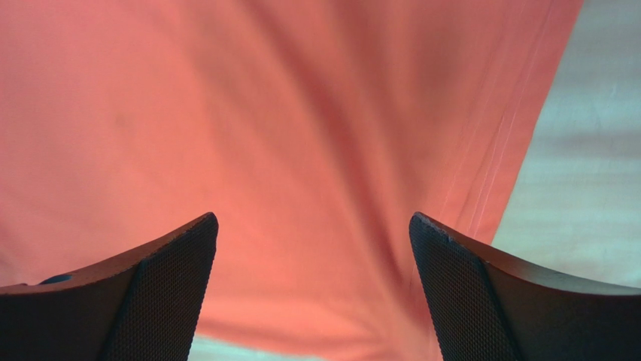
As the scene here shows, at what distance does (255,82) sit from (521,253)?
0.690ft

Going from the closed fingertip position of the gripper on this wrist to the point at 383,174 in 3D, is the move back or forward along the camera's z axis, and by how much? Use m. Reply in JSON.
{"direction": "forward", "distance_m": 0.065}

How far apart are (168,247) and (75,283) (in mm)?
32

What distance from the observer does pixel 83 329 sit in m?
0.07

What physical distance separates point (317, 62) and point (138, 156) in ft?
0.53

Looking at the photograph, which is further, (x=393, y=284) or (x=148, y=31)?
(x=393, y=284)

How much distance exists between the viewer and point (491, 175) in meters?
0.20

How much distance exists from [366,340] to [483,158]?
187 millimetres

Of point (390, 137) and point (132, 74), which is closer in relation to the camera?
point (390, 137)

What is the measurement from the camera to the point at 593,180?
188mm

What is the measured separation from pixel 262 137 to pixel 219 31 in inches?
2.78

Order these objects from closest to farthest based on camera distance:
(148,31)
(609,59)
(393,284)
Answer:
(609,59), (148,31), (393,284)

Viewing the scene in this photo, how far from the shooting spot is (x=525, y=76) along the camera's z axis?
17.3cm

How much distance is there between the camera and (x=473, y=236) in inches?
8.65

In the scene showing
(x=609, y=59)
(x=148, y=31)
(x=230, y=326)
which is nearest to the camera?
(x=609, y=59)

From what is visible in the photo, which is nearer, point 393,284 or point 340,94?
point 340,94

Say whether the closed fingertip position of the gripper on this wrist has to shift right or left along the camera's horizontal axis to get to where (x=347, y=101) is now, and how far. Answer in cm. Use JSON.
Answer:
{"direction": "right", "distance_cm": 2.0}

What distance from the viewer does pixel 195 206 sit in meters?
0.26

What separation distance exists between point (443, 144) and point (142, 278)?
0.17 m

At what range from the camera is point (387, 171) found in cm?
21.3

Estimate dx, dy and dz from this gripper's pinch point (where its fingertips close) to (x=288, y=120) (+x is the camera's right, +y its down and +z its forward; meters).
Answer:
(-0.018, -0.056, 0.064)

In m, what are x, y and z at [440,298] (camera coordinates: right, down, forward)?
(0.044, 0.043, 0.115)

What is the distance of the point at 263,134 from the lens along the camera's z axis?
8.71 inches

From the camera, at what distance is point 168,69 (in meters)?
0.22

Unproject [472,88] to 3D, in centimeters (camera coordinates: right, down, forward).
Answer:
(8.8, -5.1, 18.1)

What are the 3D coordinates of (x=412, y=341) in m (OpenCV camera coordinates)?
(0.081, 0.138, 0.273)

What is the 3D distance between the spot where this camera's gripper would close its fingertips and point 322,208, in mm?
87
